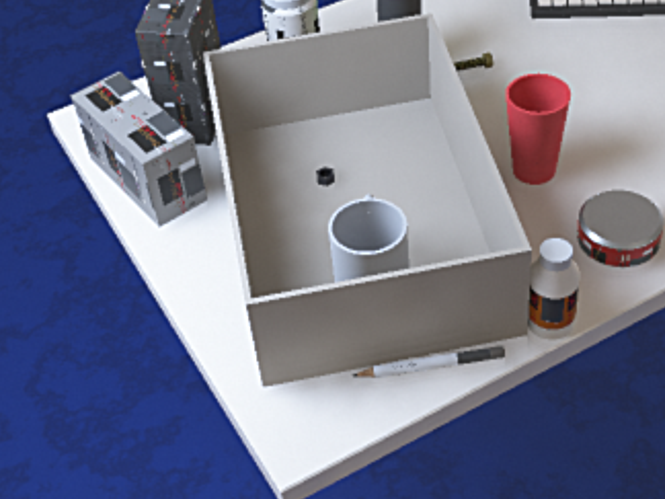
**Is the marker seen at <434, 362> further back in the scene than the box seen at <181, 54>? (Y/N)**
N

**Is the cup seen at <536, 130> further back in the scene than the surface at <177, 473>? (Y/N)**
N

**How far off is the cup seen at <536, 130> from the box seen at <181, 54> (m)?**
0.39

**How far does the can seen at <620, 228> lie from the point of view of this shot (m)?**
1.17

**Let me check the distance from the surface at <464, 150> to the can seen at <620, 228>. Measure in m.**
0.18

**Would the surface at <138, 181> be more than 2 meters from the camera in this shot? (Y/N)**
N

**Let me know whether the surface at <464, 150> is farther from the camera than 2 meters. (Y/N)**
N

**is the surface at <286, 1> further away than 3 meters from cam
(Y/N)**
N

